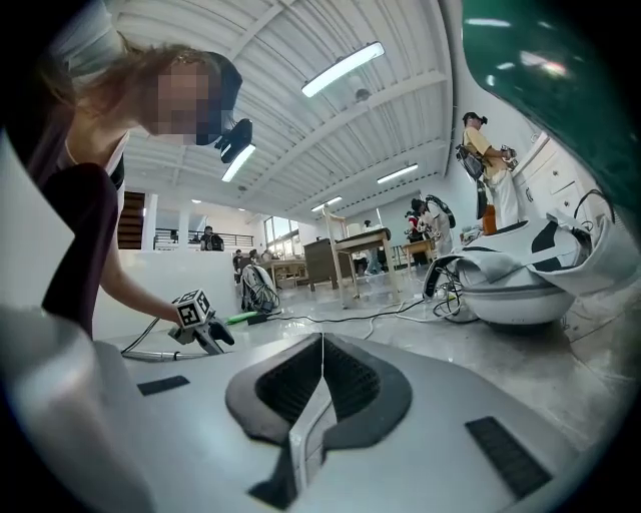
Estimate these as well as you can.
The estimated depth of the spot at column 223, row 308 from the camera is 1.15 m.
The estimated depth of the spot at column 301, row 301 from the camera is 1.53 m.
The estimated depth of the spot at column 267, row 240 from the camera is 5.36 m.
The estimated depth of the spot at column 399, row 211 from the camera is 4.81 m.
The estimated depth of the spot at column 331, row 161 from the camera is 3.41 m.
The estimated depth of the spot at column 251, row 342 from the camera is 0.54 m.
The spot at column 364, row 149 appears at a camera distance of 3.14 m.
